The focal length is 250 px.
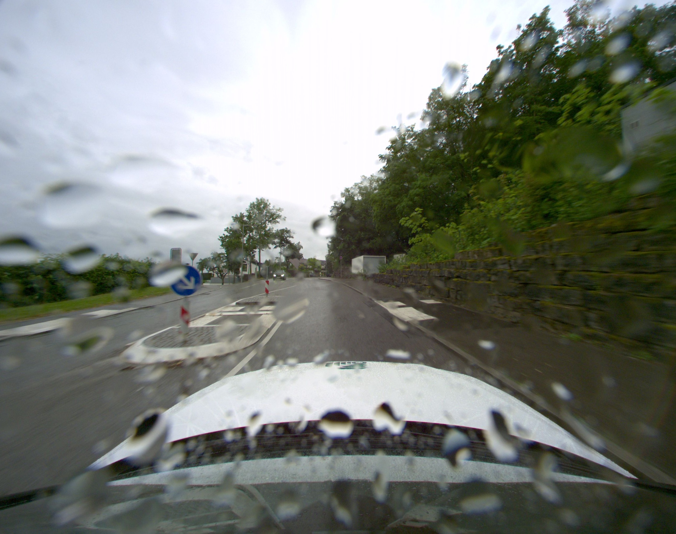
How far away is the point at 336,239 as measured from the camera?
37.9 meters

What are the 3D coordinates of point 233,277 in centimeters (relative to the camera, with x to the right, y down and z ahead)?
(-221, 24, 513)

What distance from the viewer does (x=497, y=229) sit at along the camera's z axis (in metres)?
8.58

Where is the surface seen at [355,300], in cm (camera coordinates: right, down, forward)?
(57, 147, 1087)

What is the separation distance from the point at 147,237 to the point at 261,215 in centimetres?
4410

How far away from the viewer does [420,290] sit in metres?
12.3

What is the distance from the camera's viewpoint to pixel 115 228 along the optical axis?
436 centimetres

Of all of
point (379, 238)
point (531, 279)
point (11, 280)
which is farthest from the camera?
point (379, 238)

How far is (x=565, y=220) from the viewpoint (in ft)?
18.9

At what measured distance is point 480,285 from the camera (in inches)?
314

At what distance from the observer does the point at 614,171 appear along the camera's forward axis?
18.0 ft

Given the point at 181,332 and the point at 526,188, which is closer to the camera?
the point at 181,332

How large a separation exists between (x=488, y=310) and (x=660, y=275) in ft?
12.2

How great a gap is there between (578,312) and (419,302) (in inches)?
188

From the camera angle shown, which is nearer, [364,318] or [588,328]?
[588,328]

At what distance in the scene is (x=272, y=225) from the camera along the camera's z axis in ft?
149

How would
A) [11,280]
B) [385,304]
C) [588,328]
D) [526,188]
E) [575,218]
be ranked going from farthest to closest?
[11,280]
[385,304]
[526,188]
[575,218]
[588,328]

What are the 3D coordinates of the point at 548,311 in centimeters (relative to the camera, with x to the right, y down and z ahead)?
(452, 100, 555)

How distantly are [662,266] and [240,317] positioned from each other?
7.04 m

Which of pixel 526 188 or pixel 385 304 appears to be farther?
pixel 385 304

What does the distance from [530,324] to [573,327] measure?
0.81 metres

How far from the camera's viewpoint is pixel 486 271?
310 inches

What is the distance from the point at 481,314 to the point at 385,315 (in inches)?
101
